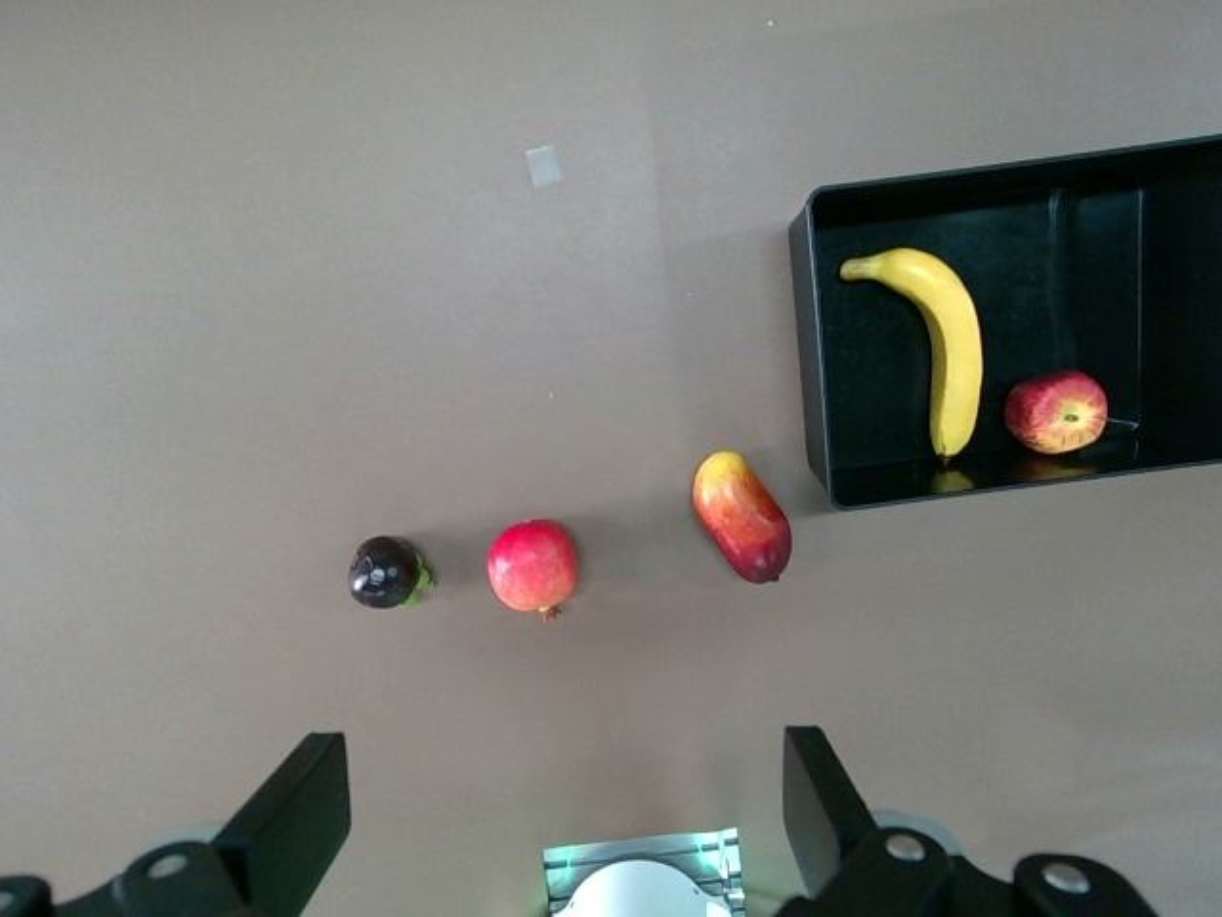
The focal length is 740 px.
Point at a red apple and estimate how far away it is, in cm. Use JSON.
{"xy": [1054, 409], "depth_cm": 59.6}
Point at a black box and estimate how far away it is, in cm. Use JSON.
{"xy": [1083, 256], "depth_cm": 63.1}
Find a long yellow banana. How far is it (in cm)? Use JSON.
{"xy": [919, 276], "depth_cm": 59.6}
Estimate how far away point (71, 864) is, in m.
0.734
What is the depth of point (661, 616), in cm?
68.9
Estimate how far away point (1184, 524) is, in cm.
67.7
